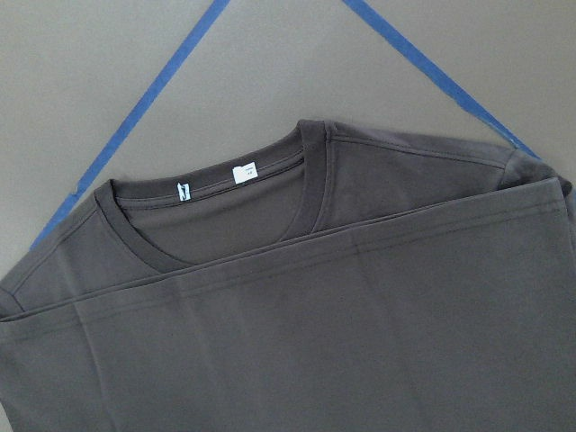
Q1. How much distance separates the camera from the point at column 396, row 341 (cm)? Use a full sentence.
A1. The distance between the lens and the point at column 396, row 341 is 32.4 cm.

Q2. camera to the point at column 279, row 196 distance pls
Answer in cm. Use a full sentence.
A2. The distance from the camera to the point at column 279, row 196 is 32.9 cm.

Q3. Can you measure the point at column 364, row 388 to the point at column 139, row 291 (cm)? Use a full sentence.
A3. From the point at column 364, row 388 to the point at column 139, row 291 it is 20.3 cm.

Q4. Distance of the point at column 364, row 388 from the lens (cm)? Use a full sentence.
A4. The camera's distance to the point at column 364, row 388 comes out to 33.2 cm.

Q5. Could you check which is nearer to the camera, the point at column 433, row 96 or the point at column 56, row 243? Use a full sentence.
A5. Out of the point at column 433, row 96 and the point at column 56, row 243, closest to the camera is the point at column 433, row 96.

Q6. how far is it the point at column 56, row 243 to the point at column 433, row 96
Answer in cm. Use a full sentence.
A6. The 3D distance between the point at column 56, row 243 and the point at column 433, row 96 comes to 33.3 cm.

Q7. Tell me the distance from the viewpoint to the point at column 214, row 132. Answer in cm. Use a full sentence.
A7. The depth of the point at column 214, row 132 is 33.3 cm.

